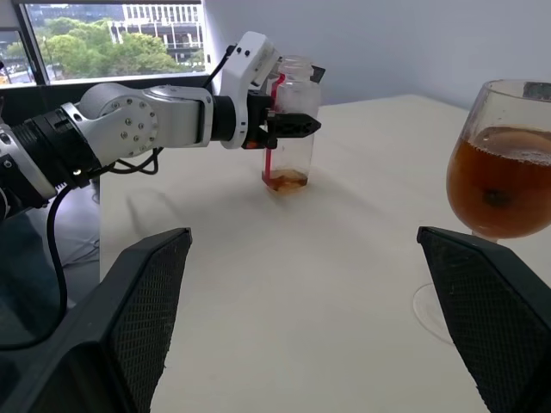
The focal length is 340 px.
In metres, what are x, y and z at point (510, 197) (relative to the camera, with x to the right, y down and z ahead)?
(0.132, -0.005, 0.187)

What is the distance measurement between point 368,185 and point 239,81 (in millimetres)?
215

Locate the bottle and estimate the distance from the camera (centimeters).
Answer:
(295, 158), 43.2 centimeters

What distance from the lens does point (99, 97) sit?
0.293 metres

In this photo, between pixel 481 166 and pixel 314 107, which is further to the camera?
pixel 314 107

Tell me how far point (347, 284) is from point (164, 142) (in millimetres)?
222

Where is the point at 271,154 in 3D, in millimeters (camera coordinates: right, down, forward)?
(-1, -65, 427)

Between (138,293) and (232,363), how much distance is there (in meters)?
0.197

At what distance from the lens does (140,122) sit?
0.309 metres

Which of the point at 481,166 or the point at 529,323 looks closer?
the point at 529,323

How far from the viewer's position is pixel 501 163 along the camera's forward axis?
18.5 centimetres

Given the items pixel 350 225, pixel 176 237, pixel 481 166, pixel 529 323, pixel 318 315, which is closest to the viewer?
pixel 529 323

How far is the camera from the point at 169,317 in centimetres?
8.2

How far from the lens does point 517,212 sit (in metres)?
0.190

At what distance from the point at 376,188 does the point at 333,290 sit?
0.642ft

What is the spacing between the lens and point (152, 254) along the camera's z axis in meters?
0.077

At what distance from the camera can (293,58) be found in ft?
1.266

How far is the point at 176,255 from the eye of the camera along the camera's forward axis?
90 mm
